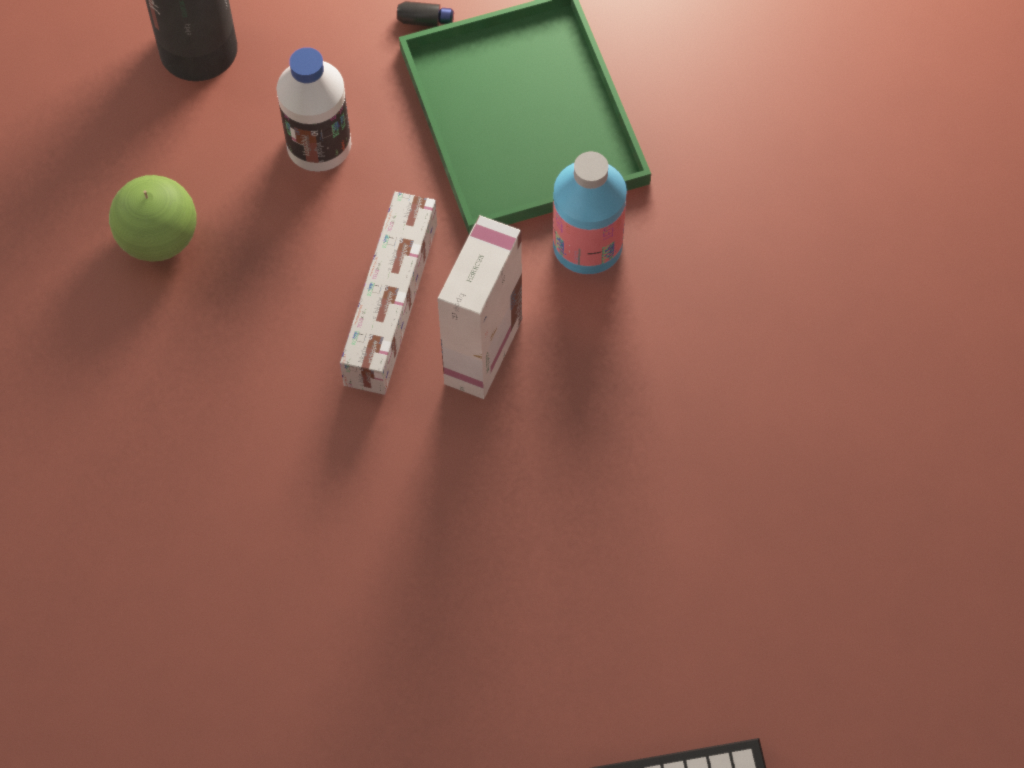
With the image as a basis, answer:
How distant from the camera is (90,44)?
217.3 centimetres

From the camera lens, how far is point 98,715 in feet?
6.124

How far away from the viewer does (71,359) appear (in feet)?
6.619

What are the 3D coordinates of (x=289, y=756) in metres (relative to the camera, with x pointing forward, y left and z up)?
(1.849, 0.184, -0.307)

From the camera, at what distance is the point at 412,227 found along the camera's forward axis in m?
2.024

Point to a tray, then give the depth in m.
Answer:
(519,106), 2.132 m

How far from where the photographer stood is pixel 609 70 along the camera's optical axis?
2154 millimetres

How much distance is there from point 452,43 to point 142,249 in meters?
0.376

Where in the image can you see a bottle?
(314,112)

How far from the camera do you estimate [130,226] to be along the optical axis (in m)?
2.007

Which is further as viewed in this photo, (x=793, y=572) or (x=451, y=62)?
(x=451, y=62)

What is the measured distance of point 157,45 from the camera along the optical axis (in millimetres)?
2138

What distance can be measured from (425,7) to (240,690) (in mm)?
697

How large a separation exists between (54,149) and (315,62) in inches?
11.49

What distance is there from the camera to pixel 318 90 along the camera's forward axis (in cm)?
201.2

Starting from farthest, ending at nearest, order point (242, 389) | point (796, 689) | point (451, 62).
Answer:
1. point (451, 62)
2. point (242, 389)
3. point (796, 689)

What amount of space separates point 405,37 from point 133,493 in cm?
52.2

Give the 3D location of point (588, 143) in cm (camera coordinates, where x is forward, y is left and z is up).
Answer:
(211.3, -7.2, 22.7)

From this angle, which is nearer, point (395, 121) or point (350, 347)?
point (350, 347)
